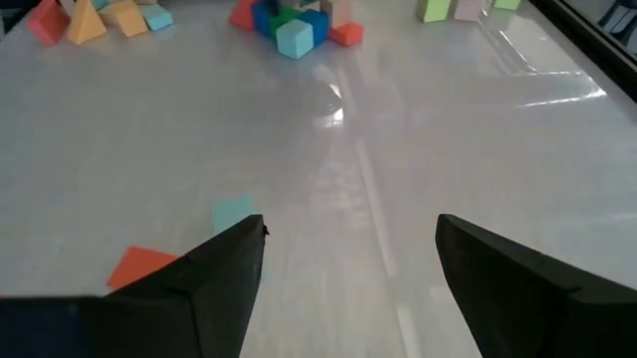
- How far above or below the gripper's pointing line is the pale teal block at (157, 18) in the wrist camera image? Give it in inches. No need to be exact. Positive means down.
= -4
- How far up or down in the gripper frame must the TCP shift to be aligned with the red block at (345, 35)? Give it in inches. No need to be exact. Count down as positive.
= -3
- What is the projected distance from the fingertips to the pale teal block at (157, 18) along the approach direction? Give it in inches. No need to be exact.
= 14
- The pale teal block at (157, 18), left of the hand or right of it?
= left
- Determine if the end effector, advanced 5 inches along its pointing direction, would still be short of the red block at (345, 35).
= yes
